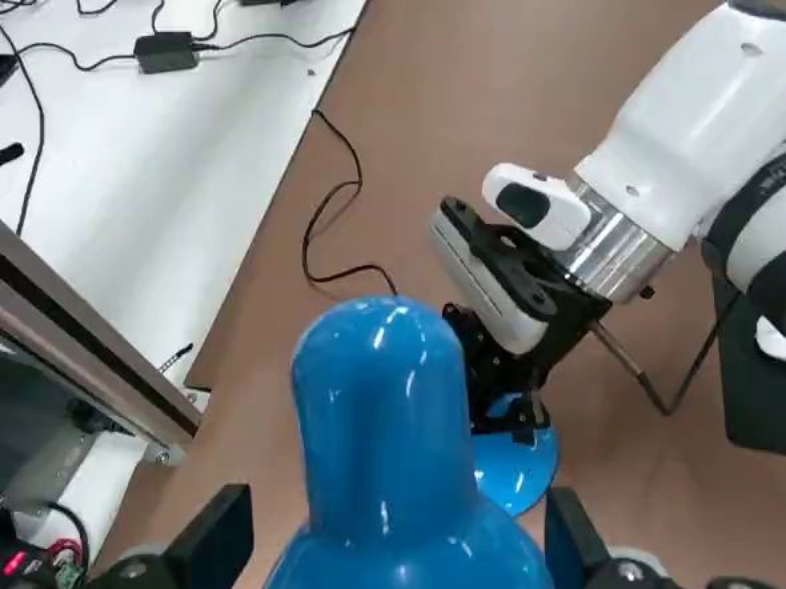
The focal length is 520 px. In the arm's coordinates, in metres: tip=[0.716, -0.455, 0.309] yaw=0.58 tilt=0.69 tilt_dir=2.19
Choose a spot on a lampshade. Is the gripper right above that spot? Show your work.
Lampshade: at (392, 439)
Spot straight below the gripper: (401, 494)
Gap right in the image ≈ -0.001 m
Gap up in the image ≈ 0.006 m
Image right, in the arm's axes = (cos(yaw), sin(yaw)) = (cos(0.58), sin(0.58)) = (0.836, 0.548)
Image up, in the arm's axes = (-sin(yaw), cos(yaw)) = (-0.548, 0.836)
Move = gap right * image right + gap up * image up = -0.001 * (0.836, 0.548) + 0.006 * (-0.548, 0.836) = (-0.004, 0.004) m
Target = tip + move = (0.716, -0.455) + (-0.004, 0.004) = (0.712, -0.451) m
Length of the move = sqrt((-0.004)^2 + 0.004^2) = 0.006 m
Lined up (within 0.02 m)? 0.006 < 0.02, so yes
